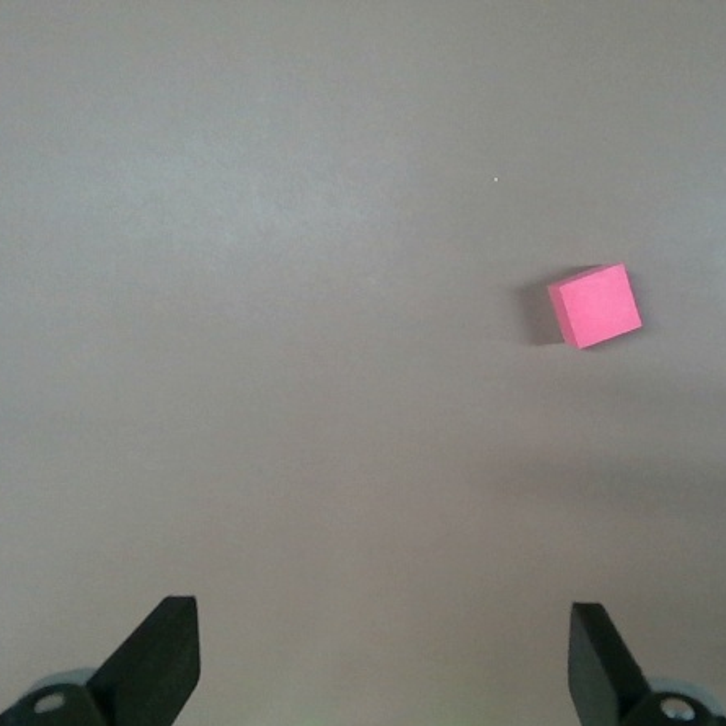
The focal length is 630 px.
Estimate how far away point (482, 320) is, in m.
0.624
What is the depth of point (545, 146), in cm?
59.2
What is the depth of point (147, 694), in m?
0.123
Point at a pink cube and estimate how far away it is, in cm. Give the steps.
Pixel: (594, 305)
Opposite edges: (559, 318), (631, 293)
Span in pixels = √((631 - 559)² + (318 - 293)²) = 76 px
Physical span ≈ 6.6 cm
Depth = focal length × physical span / span in pixels = 630 × 6.6 / 76 = 54.7 cm
